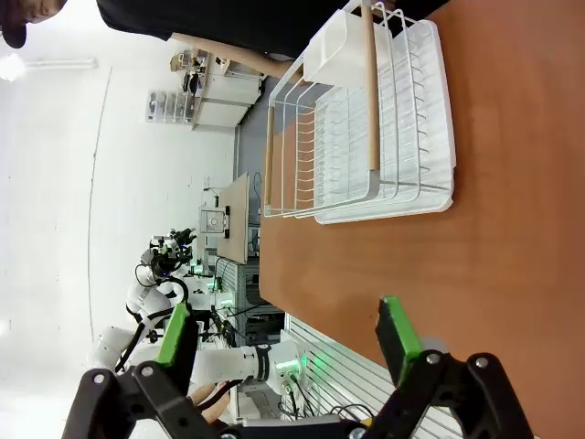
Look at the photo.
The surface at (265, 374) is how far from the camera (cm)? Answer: 103.5
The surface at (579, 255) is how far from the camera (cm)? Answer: 24.2
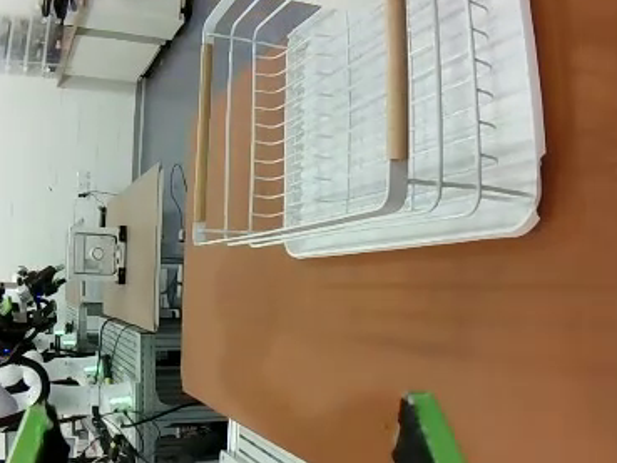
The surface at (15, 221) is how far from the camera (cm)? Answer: 492.0
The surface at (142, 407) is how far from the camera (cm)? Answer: 201.6
